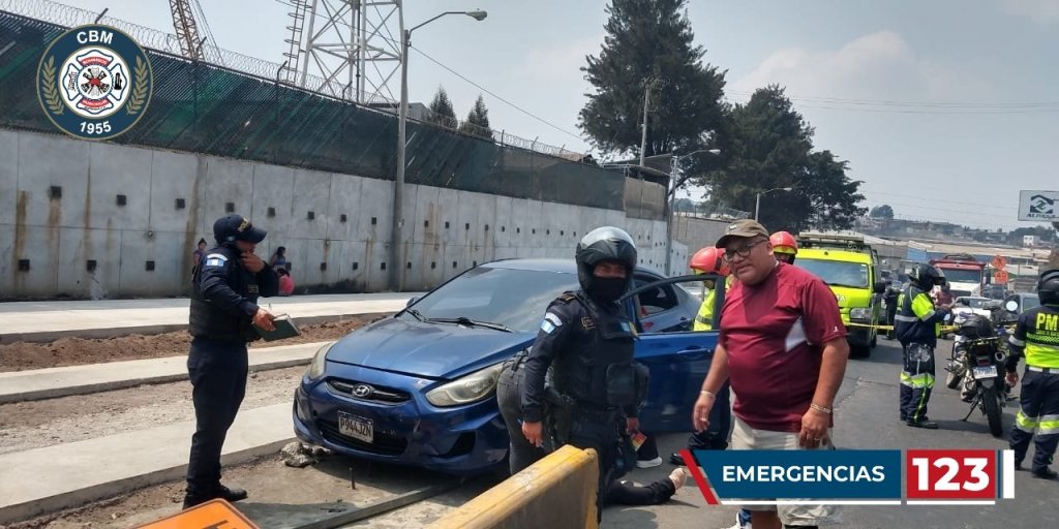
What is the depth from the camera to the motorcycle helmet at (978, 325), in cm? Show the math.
Opposite edges: (959, 327), (993, 327)
True size across the view ≈ 36.7 cm
Size in pixels = 993 - 959 = 34 px
Focal length ≈ 770 px
Distance from the camera = focal length · true size / size in pixels = 770 · 36.7 / 34 = 831.1 cm
